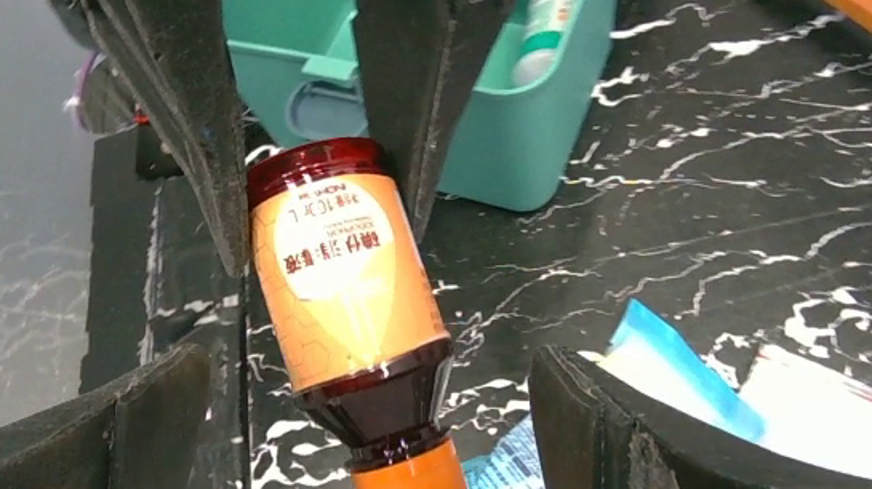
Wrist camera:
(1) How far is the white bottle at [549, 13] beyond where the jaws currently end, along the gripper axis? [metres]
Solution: 0.291 m forward.
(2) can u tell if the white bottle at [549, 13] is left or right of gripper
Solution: My answer: right.
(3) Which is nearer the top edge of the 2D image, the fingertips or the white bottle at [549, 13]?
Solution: The white bottle at [549, 13] is closer to the top edge than the fingertips.
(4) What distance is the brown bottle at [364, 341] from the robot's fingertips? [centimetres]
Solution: That's about 0.4 cm.
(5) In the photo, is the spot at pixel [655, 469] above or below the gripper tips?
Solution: The spot at pixel [655, 469] appears below the gripper tips in the photo.
